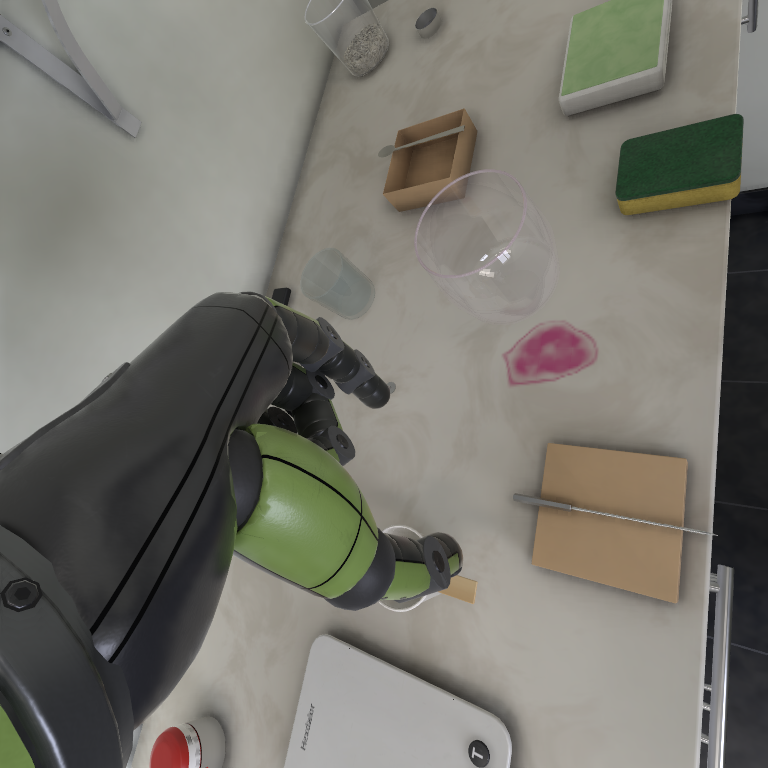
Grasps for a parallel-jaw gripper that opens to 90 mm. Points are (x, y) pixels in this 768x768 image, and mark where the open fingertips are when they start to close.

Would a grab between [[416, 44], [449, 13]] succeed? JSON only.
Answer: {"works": true}

